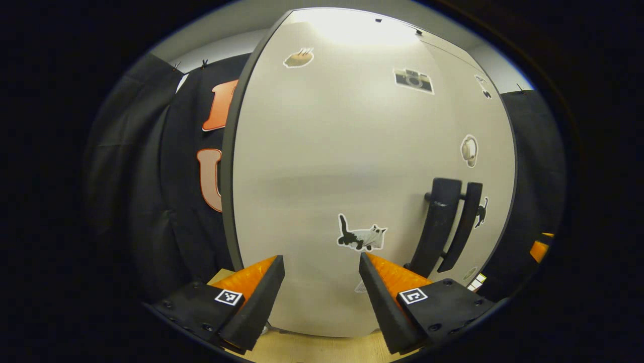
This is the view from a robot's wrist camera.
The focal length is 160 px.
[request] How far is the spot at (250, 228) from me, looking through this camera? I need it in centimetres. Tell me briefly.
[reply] Maybe 17.1 cm.
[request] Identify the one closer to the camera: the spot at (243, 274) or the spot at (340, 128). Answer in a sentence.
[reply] It looks like the spot at (243, 274) is nearer.
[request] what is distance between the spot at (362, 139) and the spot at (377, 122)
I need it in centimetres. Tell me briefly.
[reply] approx 2.9 cm
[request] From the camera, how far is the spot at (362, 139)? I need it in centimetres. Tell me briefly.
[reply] 15.9 cm or so.
